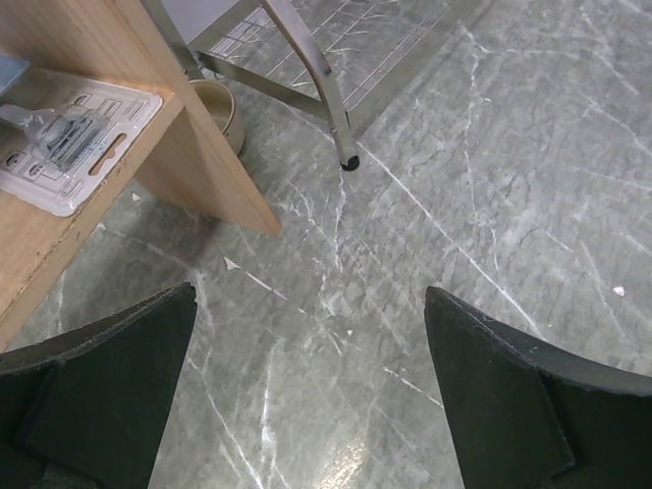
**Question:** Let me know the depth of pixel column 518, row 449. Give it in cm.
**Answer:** 7.7

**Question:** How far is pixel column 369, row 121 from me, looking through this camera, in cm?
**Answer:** 51.1

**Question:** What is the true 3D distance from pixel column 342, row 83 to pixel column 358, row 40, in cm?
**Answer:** 9.0

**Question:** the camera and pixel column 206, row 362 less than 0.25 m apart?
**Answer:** No

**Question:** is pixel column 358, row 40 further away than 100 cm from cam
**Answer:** No

